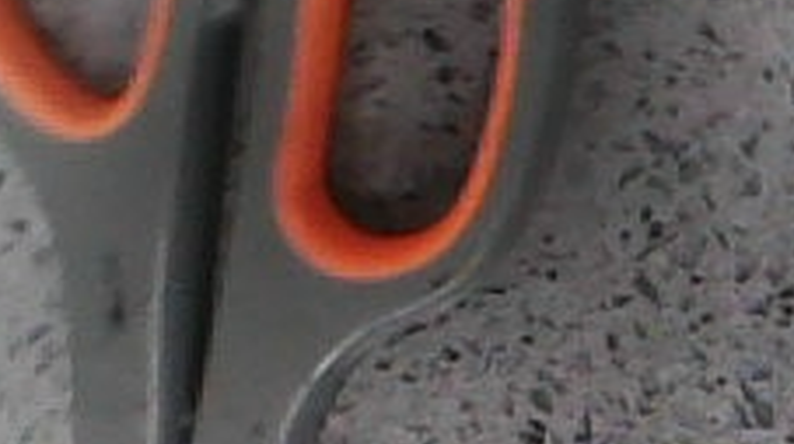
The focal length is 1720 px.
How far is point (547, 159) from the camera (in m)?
0.187
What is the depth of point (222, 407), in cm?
19.3
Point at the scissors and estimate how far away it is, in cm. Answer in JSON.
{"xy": [225, 291], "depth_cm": 19.1}
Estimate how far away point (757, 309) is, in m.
0.192
